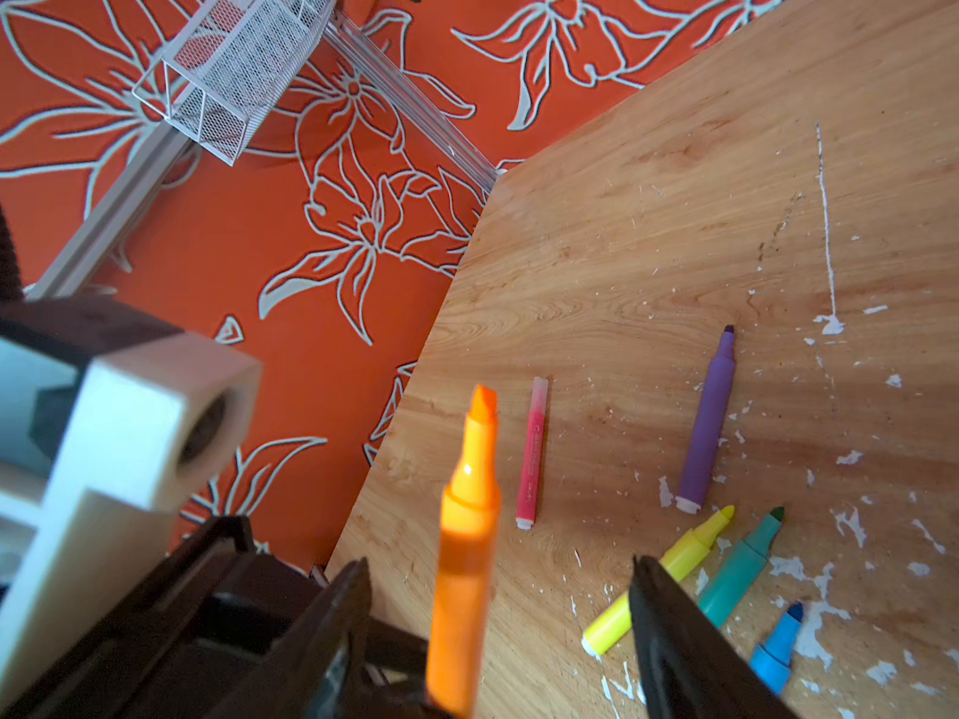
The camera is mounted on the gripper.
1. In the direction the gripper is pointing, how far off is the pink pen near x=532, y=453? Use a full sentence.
The axial distance from the jaws to the pink pen near x=532, y=453 is 229 millimeters.
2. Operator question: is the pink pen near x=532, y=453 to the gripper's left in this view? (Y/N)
N
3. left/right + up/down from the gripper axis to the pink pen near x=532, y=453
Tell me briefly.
Go 25 millimeters to the right and 156 millimeters down.
